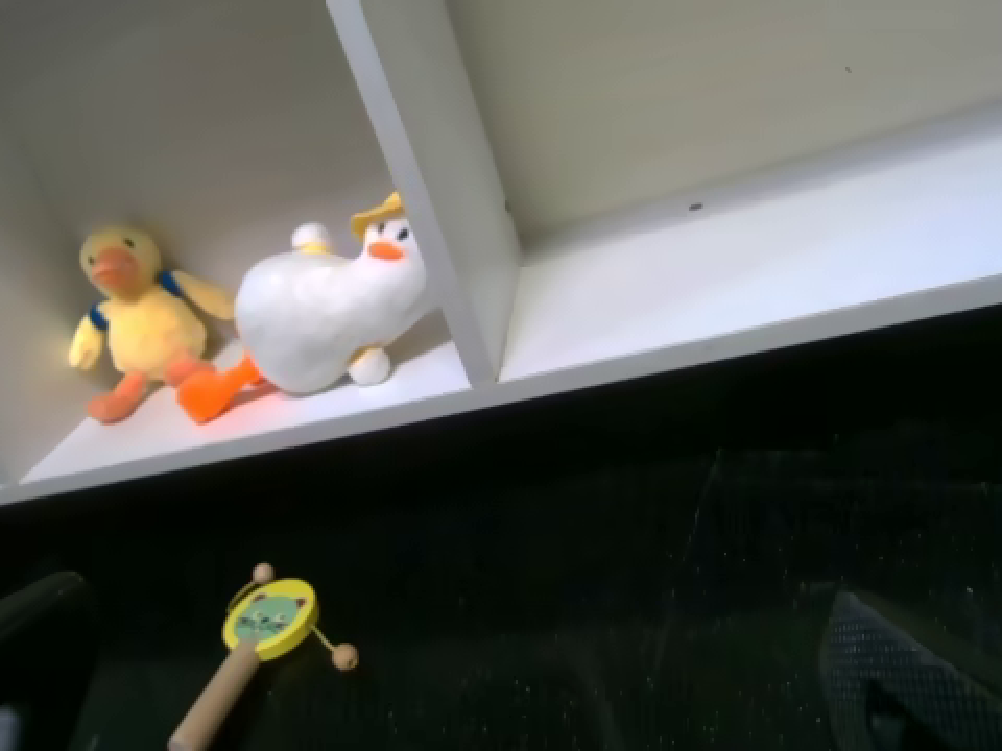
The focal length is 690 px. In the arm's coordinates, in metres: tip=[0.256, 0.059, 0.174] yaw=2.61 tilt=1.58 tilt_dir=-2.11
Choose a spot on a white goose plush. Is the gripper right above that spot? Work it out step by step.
White goose plush: at (326, 305)
Going straight down, the gripper lands: below the picture
Error right in the picture ≈ -0.069 m
Error up in the picture ≈ 0.247 m
Picture right, in the arm's axes = (cos(yaw), sin(yaw)) = (cos(2.61), sin(2.61)) = (-0.862, 0.507)
Picture up, in the arm's axes = (-sin(yaw), cos(yaw)) = (-0.507, -0.862)
Move = error right × picture right + error up × picture up = -0.069 × (-0.862, 0.507) + 0.247 × (-0.507, -0.862) = (-0.066, -0.248) m
Target = tip + move = (0.256, 0.059) + (-0.066, -0.248) = (0.190, -0.189) m
Distance to move = √((-0.066)² + (-0.248)²) = 0.257 m
Lined up (within 0.02 m)? 0.257 ≥ 0.02, so no
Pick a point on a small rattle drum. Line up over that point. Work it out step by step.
Small rattle drum: at (270, 624)
Going straight down, the gripper lands: below the picture
Error right in the picture ≈ -0.149 m
Error up in the picture ≈ 0.177 m
Picture right, in the arm's axes = (cos(yaw), sin(yaw)) = (cos(2.61), sin(2.61)) = (-0.862, 0.507)
Picture up, in the arm's axes = (-sin(yaw), cos(yaw)) = (-0.507, -0.862)
Move = error right × picture right + error up × picture up = -0.149 × (-0.862, 0.507) + 0.177 × (-0.507, -0.862) = (0.039, -0.228) m
Target = tip + move = (0.256, 0.059) + (0.039, -0.228) = (0.295, -0.169) m
Distance to move = √(0.039² + (-0.228)²) = 0.231 m
Lined up already (within 0.02 m)? 0.231 ≥ 0.02, so no
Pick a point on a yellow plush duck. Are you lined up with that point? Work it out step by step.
Yellow plush duck: at (145, 320)
Going straight down, the gripper lands: below the picture
Error right in the picture ≈ -0.218 m
Error up in the picture ≈ 0.349 m
Picture right, in the arm's axes = (cos(yaw), sin(yaw)) = (cos(2.61), sin(2.61)) = (-0.862, 0.507)
Picture up, in the arm's axes = (-sin(yaw), cos(yaw)) = (-0.507, -0.862)
Move = error right × picture right + error up × picture up = -0.218 × (-0.862, 0.507) + 0.349 × (-0.507, -0.862) = (0.011, -0.411) m
Target = tip + move = (0.256, 0.059) + (0.011, -0.411) = (0.267, -0.352) m
Distance to move = √(0.011² + (-0.411)²) = 0.411 m
Lined up (within 0.02 m)? 0.411 ≥ 0.02, so no
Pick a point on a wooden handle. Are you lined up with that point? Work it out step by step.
Wooden handle: at (224, 689)
Going straight down, the gripper lands: below the picture
Error right in the picture ≈ -0.162 m
Error up in the picture ≈ 0.139 m
Picture right, in the arm's axes = (cos(yaw), sin(yaw)) = (cos(2.61), sin(2.61)) = (-0.862, 0.507)
Picture up, in the arm's axes = (-sin(yaw), cos(yaw)) = (-0.507, -0.862)
Move = error right × picture right + error up × picture up = -0.162 × (-0.862, 0.507) + 0.139 × (-0.507, -0.862) = (0.069, -0.202) m
Target = tip + move = (0.256, 0.059) + (0.069, -0.202) = (0.325, -0.143) m
Distance to move = √(0.069² + (-0.202)²) = 0.213 m
Lined up (within 0.02 m)? 0.213 ≥ 0.02, so no
